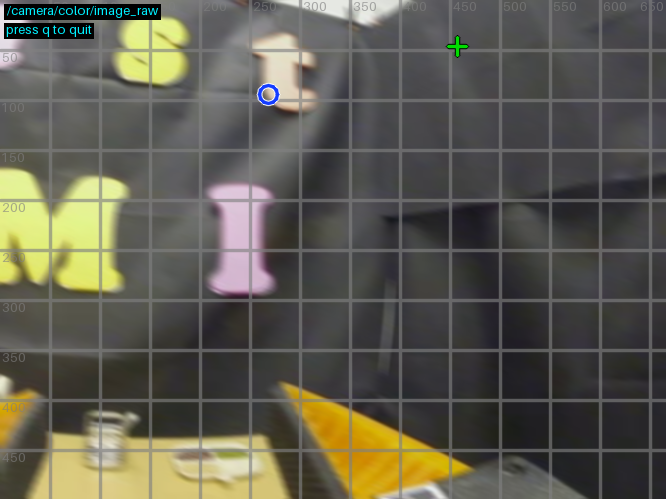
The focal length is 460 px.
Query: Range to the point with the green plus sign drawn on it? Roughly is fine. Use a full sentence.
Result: From where the picture was taken, the point with the green plus sign drawn on it is about 1.09 metres away.
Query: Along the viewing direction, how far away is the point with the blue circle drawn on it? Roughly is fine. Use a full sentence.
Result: From where the picture was taken, the point with the blue circle drawn on it is about 1.18 metres away.
